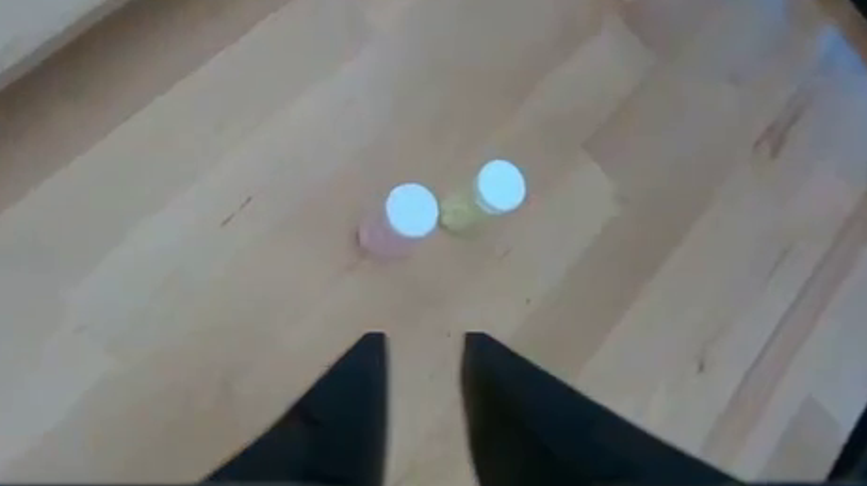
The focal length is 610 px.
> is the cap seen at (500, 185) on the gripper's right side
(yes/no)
yes
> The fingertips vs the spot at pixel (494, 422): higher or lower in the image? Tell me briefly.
In the image, the fingertips appear higher than the spot at pixel (494, 422).
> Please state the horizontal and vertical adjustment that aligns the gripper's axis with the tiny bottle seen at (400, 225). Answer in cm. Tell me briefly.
Move 0.6 centimetres right and 2.9 centimetres down.
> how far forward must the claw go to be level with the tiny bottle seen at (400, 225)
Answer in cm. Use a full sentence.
The along-axis distance from the fingertips to the tiny bottle seen at (400, 225) works out to 18.5 centimetres.
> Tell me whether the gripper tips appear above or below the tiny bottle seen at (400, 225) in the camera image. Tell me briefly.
In the camera image, the gripper tips are below the tiny bottle seen at (400, 225).
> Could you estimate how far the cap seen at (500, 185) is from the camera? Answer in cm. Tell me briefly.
The depth of the cap seen at (500, 185) is 31.1 centimetres.
